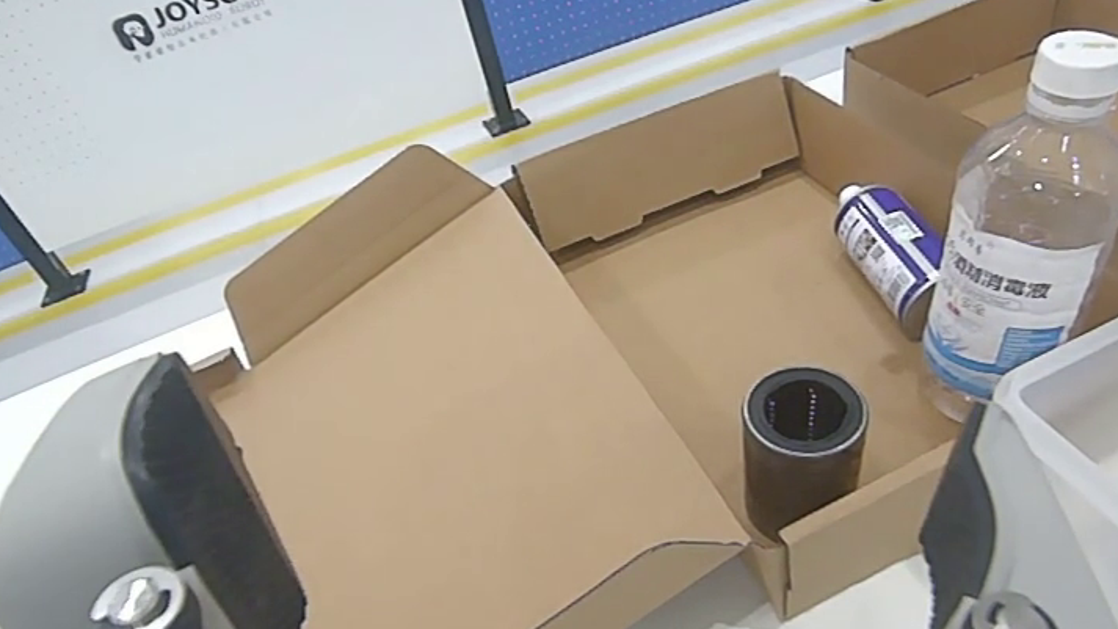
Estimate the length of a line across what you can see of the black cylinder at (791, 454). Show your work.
Actual span ≈ 4.8 cm
Endpoints: (742, 454), (863, 454)
Span in the image = 863 − 742 = 121 px
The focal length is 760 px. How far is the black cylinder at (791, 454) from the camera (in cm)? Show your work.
Depth = focal length × actual span ÷ span in the image = 760 × 4.8 ÷ 121 = 30.1 cm
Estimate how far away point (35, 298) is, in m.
2.277
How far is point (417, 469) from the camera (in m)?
0.373
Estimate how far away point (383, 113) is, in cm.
239.6
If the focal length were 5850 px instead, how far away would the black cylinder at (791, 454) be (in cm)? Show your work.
Depth = focal length × actual span ÷ span in the image = 5850 × 4.8 ÷ 121 = 232.1 cm
